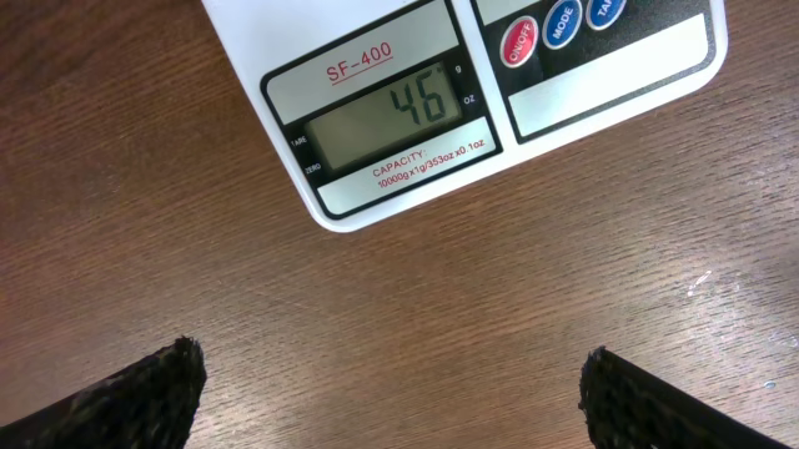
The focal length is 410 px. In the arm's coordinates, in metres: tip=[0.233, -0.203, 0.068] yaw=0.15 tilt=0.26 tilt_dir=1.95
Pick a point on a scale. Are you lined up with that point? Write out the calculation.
Scale: pixel (373, 198)
Where the gripper would land: (409, 269)
Error right in the image ≈ -0.013 m
Error up in the image ≈ 0.032 m
Image right, in the arm's axes = (cos(yaw), sin(yaw)) = (cos(0.15), sin(0.15)) = (0.989, 0.149)
Image up, in the arm's axes = (-sin(yaw), cos(yaw)) = (-0.149, 0.989)
Move = error right · image right + error up · image up = -0.013 · (0.989, 0.149) + 0.032 · (-0.149, 0.989) = (-0.018, 0.030) m
New position = tip + move = (0.233, -0.203) + (-0.018, 0.030) = (0.215, -0.173) m
Length of the move = √((-0.018)² + 0.030²) = 0.035 m
Lined up (within 0.02 m)? 0.035 ≥ 0.02, so no
